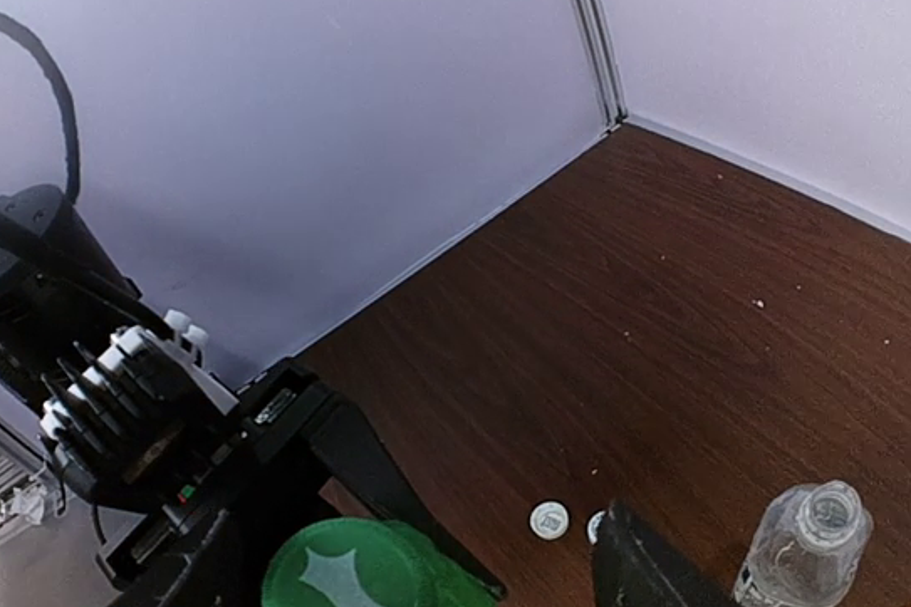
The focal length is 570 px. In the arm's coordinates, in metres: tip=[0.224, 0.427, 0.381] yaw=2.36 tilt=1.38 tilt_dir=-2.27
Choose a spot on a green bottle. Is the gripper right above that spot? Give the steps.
Green bottle: pixel (354, 582)
Where the gripper would land: (478, 598)
Gap right in the image ~ -0.025 m
Gap up in the image ~ 0.003 m
Image right, in the arm's axes = (cos(yaw), sin(yaw)) = (cos(2.36), sin(2.36)) = (-0.710, 0.704)
Image up, in the arm's axes = (-sin(yaw), cos(yaw)) = (-0.704, -0.710)
Move = gap right * image right + gap up * image up = -0.025 * (-0.710, 0.704) + 0.003 * (-0.704, -0.710) = (0.016, -0.020) m
Goal = tip + move = (0.224, 0.427) + (0.016, -0.020) = (0.240, 0.407) m
Distance to move = sqrt(0.016**2 + (-0.020)**2) = 0.026 m
Lined up (within 0.02 m)? 0.026 >= 0.02, so no
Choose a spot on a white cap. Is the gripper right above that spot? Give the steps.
White cap: pixel (547, 520)
Where the gripper would land: (478, 598)
Gap right in the image ~ -0.026 m, ignoring height (the point only appears right of the landing spot because of the viewpoint)
Gap up in the image ~ 0.164 m
Image right, in the arm's axes = (cos(yaw), sin(yaw)) = (cos(2.36), sin(2.36)) = (-0.710, 0.704)
Image up, in the arm's axes = (-sin(yaw), cos(yaw)) = (-0.704, -0.710)
Move = gap right * image right + gap up * image up = -0.026 * (-0.710, 0.704) + 0.164 * (-0.704, -0.710) = (-0.097, -0.135) m
Goal = tip + move = (0.224, 0.427) + (-0.097, -0.135) = (0.127, 0.292) m
Distance to move = sqrt((-0.097)**2 + (-0.135)**2) = 0.166 m
Lined up (within 0.02 m)? 0.166 >= 0.02, so no
